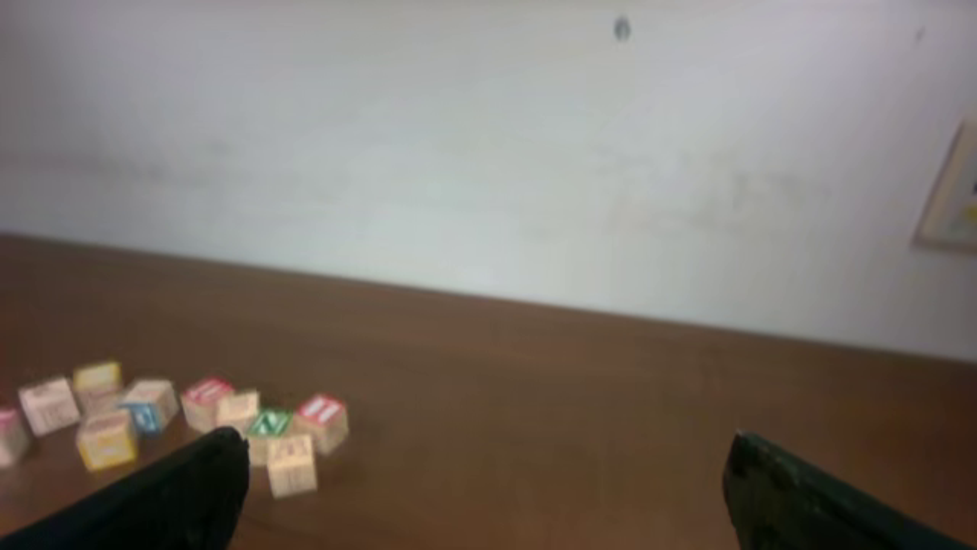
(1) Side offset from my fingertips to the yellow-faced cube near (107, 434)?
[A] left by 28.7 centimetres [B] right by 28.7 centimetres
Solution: A
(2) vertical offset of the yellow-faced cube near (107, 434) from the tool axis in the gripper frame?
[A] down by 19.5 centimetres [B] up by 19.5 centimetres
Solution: A
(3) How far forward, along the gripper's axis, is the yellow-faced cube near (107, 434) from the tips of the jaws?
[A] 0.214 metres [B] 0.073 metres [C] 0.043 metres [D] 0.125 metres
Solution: A
